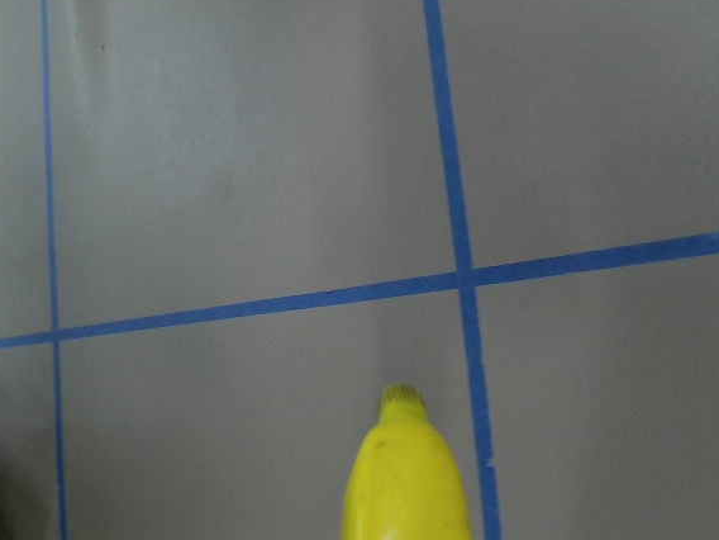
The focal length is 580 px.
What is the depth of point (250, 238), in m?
0.421
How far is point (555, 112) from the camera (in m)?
0.314
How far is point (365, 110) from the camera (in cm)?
37.5
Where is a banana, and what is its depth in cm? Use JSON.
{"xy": [405, 536], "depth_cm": 15.0}
